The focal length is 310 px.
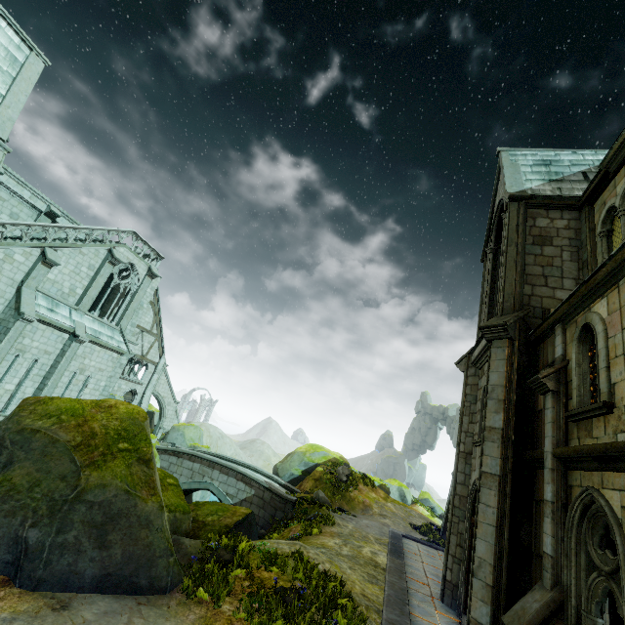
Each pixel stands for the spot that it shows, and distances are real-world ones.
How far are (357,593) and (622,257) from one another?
10958 millimetres

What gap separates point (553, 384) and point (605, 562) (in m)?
3.44

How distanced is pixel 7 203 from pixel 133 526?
20046 millimetres

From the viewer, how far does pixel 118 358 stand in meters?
22.0

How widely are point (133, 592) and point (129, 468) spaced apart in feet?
8.49

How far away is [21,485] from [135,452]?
2.35 m

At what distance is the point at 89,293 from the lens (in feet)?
65.2

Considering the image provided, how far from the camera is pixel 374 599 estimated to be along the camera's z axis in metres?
9.43

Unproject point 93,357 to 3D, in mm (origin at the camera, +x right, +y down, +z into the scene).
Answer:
(-14174, 2936, 20203)

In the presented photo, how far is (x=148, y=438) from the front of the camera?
376 inches

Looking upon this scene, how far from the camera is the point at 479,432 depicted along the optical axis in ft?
36.5

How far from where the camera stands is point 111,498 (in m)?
7.31

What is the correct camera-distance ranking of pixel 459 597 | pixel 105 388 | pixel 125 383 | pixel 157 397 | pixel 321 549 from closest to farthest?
pixel 459 597, pixel 321 549, pixel 105 388, pixel 125 383, pixel 157 397

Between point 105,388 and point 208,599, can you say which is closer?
point 208,599

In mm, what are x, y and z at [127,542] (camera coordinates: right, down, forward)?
(-4201, 5221, 7094)

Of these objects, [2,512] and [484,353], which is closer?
[2,512]

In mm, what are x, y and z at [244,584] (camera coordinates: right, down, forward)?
(-1690, 6772, 7781)

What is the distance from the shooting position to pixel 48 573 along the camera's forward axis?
20.1 ft

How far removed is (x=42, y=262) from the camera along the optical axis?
1719cm

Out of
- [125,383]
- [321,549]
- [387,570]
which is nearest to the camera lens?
[387,570]

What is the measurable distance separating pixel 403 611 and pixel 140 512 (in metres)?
7.57

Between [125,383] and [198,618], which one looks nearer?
[198,618]

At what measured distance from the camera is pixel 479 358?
40.5 feet
